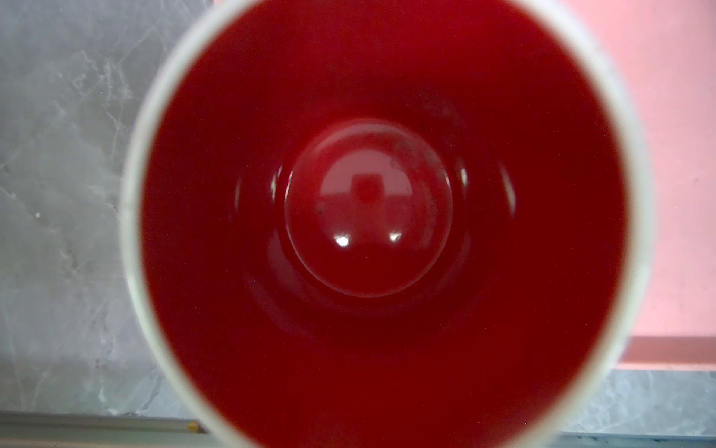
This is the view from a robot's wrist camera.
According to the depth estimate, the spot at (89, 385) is 0.148 metres from the camera.
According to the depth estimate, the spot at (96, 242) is 0.137 metres from the camera.
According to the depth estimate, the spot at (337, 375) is 0.068 metres from the camera.
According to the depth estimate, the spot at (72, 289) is 0.142 metres from the camera.
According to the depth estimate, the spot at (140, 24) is 0.123 metres from the camera.
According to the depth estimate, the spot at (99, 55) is 0.126 metres from the camera.
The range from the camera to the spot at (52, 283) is 0.142 metres.
